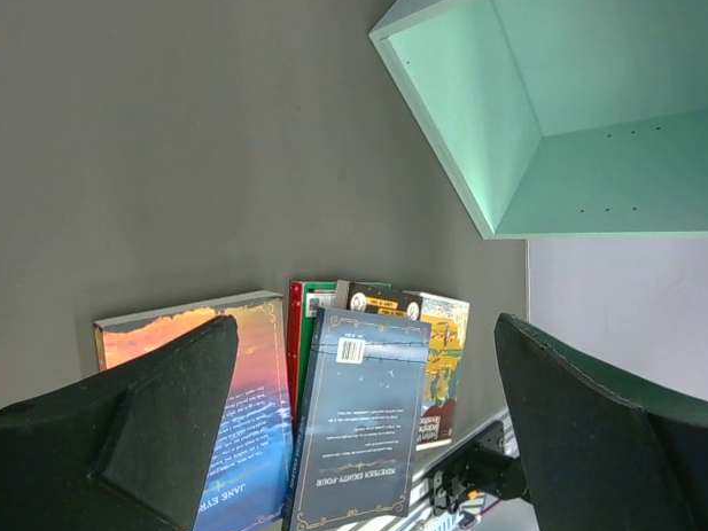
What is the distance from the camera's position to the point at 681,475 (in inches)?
2.34

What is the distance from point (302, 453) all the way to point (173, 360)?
1.109 ft

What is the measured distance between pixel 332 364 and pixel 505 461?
0.378m

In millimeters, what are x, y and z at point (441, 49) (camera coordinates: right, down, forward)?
(110, -272, 563)

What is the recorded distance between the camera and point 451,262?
0.639 meters

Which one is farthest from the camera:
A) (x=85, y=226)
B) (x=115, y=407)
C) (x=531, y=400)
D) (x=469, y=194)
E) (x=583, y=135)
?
(x=583, y=135)

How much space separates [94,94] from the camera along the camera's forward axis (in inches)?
12.66

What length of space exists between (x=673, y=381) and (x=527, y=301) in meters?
0.273

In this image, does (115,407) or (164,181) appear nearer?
(115,407)

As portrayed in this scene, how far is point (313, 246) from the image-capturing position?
0.464 meters

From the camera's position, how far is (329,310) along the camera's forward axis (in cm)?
41.9

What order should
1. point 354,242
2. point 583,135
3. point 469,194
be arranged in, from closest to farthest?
1. point 354,242
2. point 469,194
3. point 583,135

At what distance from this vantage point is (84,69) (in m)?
0.317

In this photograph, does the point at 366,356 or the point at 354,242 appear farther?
the point at 354,242

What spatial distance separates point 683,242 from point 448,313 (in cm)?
42.8

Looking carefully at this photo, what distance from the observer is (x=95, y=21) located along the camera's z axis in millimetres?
321

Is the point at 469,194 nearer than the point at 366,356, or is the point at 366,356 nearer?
the point at 366,356

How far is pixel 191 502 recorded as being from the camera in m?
0.112

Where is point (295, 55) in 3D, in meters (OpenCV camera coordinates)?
(-0.057, -0.206, 0.440)

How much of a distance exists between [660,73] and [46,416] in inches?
29.83

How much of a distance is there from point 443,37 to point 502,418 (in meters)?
0.605

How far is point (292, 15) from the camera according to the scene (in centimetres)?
43.6

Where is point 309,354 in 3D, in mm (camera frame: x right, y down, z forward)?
(-44, 88, 439)
